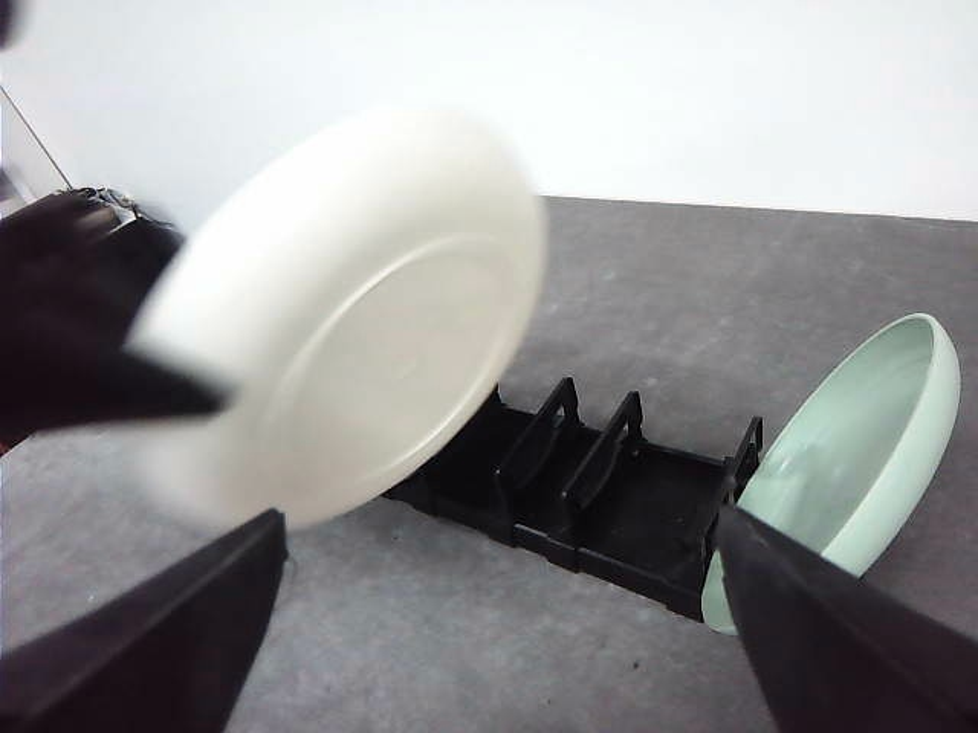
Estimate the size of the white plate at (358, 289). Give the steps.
Real span ≈ 19.9 cm
Edges: (160, 498), (507, 152)
Span in pixels = √((507 − 160)² + (498 − 152)²) = 490 px
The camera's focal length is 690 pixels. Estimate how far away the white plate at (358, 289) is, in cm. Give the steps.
Depth = focal length × real span / span in pixels = 690 × 19.9 / 490 = 28.0 cm
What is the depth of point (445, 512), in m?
0.536
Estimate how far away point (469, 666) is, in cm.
44.4
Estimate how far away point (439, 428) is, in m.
0.341
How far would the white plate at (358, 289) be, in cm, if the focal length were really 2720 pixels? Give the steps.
Depth = focal length × real span / span in pixels = 2720 × 19.9 / 490 = 110.5 cm
